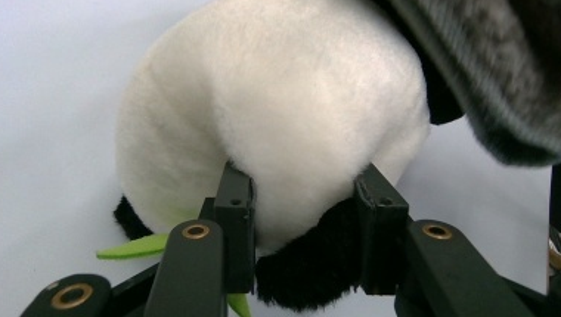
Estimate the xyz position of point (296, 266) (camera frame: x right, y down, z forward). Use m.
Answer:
(0.004, 0.030, 0.089)

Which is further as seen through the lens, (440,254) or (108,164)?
(108,164)

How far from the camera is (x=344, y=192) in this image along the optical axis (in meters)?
0.088

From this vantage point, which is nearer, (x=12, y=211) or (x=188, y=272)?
(x=188, y=272)

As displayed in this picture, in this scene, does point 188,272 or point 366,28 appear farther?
point 366,28

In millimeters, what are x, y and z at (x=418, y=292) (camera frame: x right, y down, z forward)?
(29, 29, 69)

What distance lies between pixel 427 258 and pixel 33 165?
0.177 meters

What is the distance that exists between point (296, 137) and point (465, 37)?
0.075m

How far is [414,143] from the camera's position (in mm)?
115

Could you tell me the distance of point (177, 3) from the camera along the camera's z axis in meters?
0.279

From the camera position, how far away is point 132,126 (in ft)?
0.320

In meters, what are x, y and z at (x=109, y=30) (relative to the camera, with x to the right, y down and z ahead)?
(-0.123, -0.093, 0.227)

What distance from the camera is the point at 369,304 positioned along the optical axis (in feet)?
0.618

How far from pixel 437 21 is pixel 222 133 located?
83mm

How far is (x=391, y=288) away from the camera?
80 mm

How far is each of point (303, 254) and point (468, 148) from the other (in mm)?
320

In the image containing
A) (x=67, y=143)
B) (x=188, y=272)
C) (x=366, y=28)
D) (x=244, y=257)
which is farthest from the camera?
(x=67, y=143)

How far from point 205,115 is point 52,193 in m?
0.112

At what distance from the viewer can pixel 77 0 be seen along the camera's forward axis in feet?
0.757

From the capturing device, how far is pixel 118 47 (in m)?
0.221

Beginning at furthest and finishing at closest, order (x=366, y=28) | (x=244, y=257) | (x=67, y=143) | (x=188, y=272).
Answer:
1. (x=67, y=143)
2. (x=366, y=28)
3. (x=244, y=257)
4. (x=188, y=272)

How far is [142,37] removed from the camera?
0.777 ft
